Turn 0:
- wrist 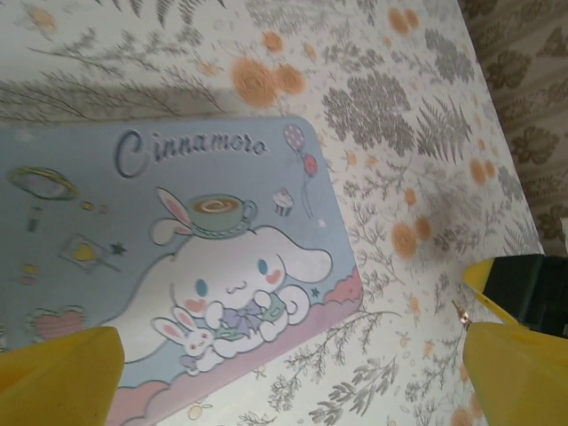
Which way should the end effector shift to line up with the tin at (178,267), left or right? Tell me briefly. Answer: From what I can see, left.
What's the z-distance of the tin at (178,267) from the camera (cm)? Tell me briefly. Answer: Around 15.7 centimeters.
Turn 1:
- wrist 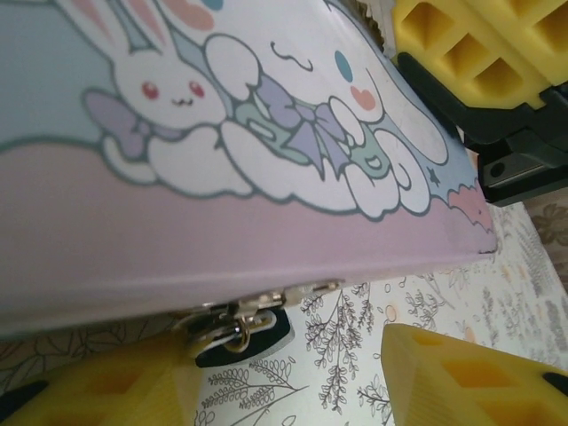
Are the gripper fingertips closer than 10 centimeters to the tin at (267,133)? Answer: yes
